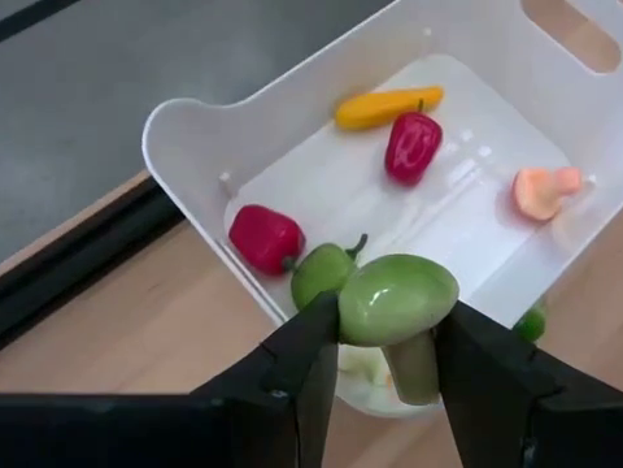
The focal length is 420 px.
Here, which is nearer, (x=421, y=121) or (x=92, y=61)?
(x=421, y=121)

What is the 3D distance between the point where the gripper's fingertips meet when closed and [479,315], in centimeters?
2.6

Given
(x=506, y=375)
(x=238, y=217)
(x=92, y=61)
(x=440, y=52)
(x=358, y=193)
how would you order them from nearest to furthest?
(x=506, y=375) → (x=238, y=217) → (x=358, y=193) → (x=440, y=52) → (x=92, y=61)

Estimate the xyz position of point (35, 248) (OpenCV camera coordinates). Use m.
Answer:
(-0.133, 0.007, 0.215)

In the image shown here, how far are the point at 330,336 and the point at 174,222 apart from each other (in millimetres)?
162

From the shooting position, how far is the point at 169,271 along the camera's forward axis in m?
0.222

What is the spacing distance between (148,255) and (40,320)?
0.057 metres

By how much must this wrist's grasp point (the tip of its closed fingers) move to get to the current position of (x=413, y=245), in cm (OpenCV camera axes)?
(3.4, -1.4, 11.0)

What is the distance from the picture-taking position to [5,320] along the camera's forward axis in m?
0.204

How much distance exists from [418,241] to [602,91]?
0.380 feet

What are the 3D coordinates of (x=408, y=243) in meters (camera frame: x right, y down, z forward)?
(0.051, 0.005, 0.219)

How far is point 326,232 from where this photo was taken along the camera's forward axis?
0.728 ft

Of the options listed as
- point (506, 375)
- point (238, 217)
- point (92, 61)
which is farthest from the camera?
point (92, 61)

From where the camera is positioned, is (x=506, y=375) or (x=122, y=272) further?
(x=122, y=272)

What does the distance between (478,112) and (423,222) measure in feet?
0.262

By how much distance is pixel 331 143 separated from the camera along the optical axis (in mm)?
238

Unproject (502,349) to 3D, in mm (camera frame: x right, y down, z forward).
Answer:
(34, 20, 71)

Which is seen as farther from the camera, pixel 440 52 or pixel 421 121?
pixel 440 52

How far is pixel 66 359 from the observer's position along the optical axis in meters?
0.210

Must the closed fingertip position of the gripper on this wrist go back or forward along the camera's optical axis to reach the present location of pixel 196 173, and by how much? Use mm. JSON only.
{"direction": "forward", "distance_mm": 80}

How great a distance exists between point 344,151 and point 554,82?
0.387 feet

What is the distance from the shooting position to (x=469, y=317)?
8.6cm

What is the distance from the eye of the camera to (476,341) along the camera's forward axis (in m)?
0.074

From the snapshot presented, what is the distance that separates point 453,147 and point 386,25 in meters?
0.075

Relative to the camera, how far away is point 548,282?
0.432ft

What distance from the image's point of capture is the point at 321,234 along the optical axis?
0.727 ft

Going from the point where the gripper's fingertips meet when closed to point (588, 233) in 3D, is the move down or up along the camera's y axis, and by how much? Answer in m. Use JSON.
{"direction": "up", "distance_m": 0.021}
